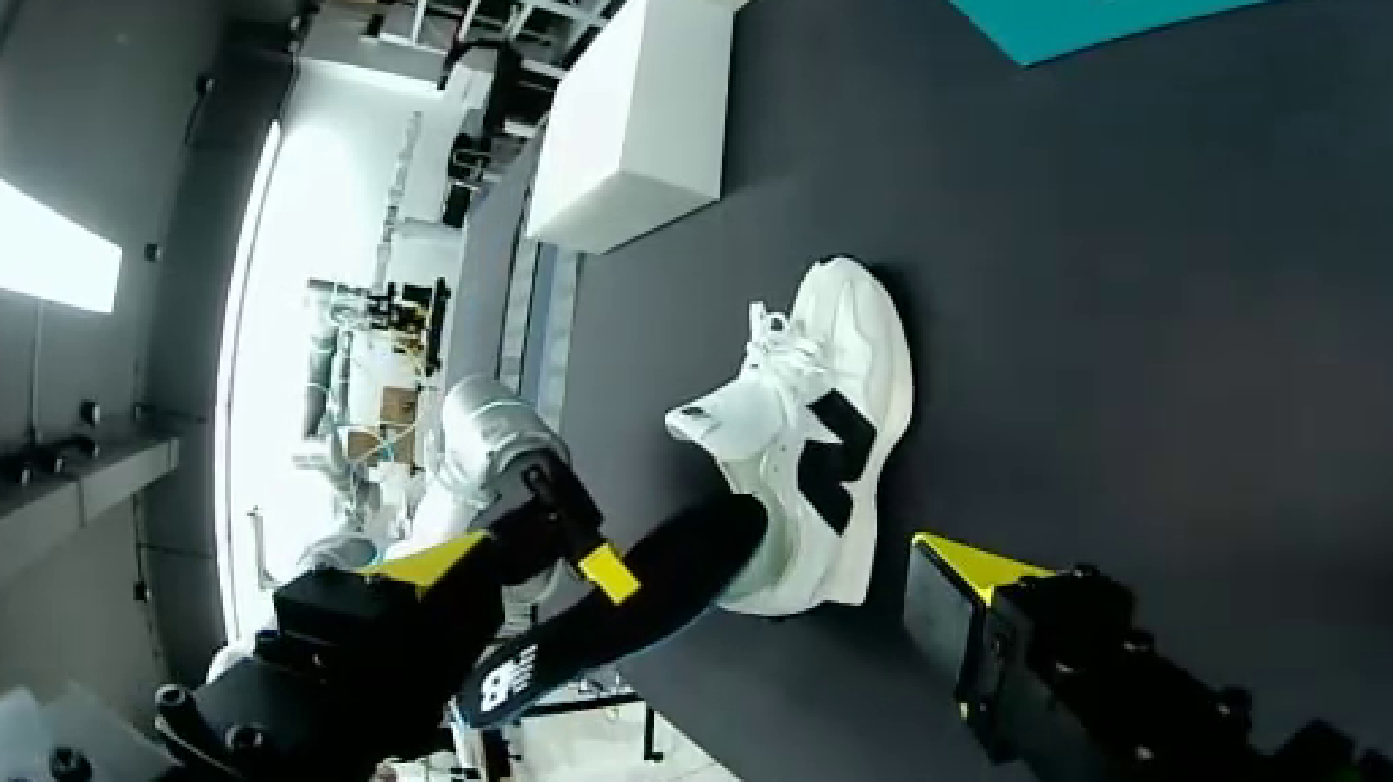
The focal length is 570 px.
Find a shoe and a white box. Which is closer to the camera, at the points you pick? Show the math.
Shoe: at (802, 430), depth ~ 39.9 cm
White box: at (631, 156), depth ~ 62.5 cm
Depths: 39.9 < 62.5
Answer: shoe
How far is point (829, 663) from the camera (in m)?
0.438
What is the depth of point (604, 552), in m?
0.366
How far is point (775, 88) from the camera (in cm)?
63.2
